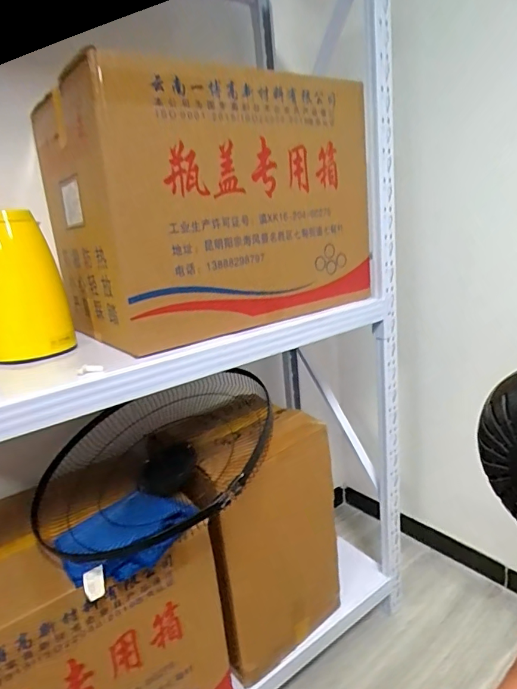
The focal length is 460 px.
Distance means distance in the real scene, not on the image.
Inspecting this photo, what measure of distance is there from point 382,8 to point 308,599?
1.266m

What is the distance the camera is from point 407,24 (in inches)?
48.80

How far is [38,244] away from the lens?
0.822 meters

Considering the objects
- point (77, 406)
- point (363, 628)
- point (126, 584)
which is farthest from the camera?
point (363, 628)

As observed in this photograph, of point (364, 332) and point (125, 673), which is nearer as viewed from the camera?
point (125, 673)

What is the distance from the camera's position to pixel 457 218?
65.59 inches

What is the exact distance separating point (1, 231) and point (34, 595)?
0.608 m

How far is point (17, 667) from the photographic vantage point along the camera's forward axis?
27.17 inches

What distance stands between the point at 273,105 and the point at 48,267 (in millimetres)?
497

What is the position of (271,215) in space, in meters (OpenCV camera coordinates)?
(0.024, -0.240, 0.856)

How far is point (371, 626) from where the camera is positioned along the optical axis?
134.0 cm

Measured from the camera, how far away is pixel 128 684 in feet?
2.646

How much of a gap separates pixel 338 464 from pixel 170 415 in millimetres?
924

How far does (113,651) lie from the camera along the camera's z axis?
0.782 metres

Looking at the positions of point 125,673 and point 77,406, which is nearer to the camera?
point 77,406

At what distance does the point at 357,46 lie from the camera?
1.032 m

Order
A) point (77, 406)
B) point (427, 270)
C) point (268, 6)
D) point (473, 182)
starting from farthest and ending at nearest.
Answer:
point (427, 270) → point (473, 182) → point (268, 6) → point (77, 406)

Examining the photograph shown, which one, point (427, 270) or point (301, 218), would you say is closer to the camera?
point (301, 218)

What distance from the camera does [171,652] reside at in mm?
854

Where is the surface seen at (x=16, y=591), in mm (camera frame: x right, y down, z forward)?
(-387, 396, 736)

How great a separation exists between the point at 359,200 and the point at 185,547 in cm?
78.1

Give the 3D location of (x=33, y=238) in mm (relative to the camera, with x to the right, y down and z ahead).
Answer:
(-394, -186, 806)

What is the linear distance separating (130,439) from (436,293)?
1.270 m
